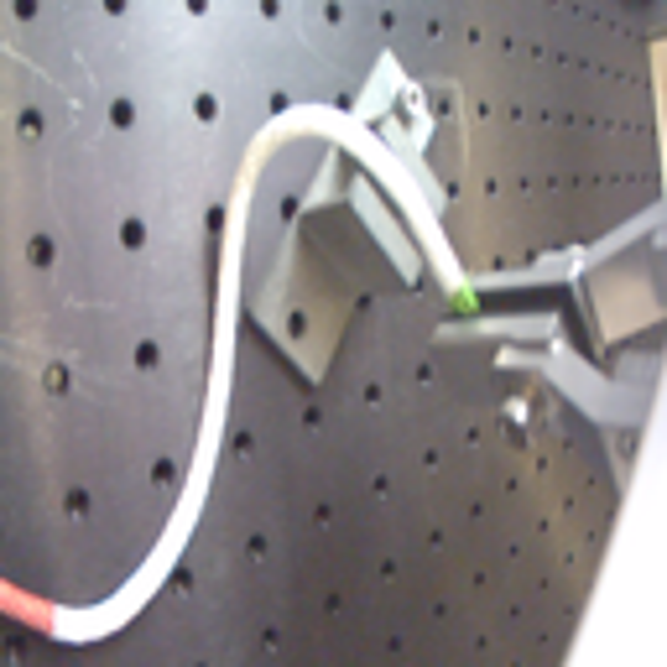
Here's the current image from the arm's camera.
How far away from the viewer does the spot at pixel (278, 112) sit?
17.3 centimetres.
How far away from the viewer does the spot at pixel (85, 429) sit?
13.0 centimetres.
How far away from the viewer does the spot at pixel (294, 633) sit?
16.9 centimetres.
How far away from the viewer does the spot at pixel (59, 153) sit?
12.4 centimetres.
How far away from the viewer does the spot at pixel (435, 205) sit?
16.2 centimetres.
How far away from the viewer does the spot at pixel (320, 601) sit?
17.5 centimetres.
